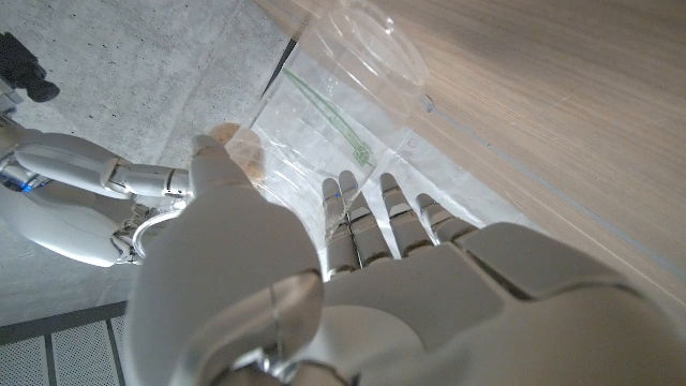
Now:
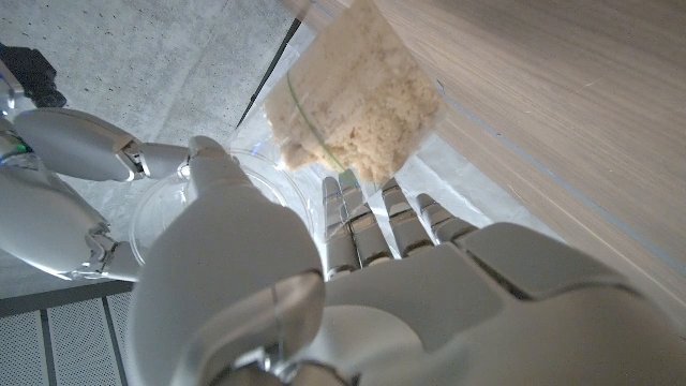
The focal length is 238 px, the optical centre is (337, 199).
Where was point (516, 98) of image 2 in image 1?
[500, 111]
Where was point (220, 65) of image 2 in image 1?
[219, 87]
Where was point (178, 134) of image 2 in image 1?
[180, 155]
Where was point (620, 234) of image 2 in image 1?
[617, 240]
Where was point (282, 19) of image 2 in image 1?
[278, 40]
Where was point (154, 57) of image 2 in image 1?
[156, 82]
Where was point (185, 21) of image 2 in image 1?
[185, 47]
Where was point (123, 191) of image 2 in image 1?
hidden
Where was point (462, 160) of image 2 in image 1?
[459, 169]
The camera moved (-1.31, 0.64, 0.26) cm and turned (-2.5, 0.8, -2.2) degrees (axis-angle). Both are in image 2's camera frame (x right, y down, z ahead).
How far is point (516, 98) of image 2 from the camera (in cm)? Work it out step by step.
Match in image 1: (500, 111)
Lens distortion: small, but non-square pixels can throw off triangulation
Estimated depth ≈ 23.6 cm
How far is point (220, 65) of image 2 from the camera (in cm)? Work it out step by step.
Match in image 1: (219, 87)
Lens distortion: small, but non-square pixels can throw off triangulation
Estimated depth ≈ 92.8 cm
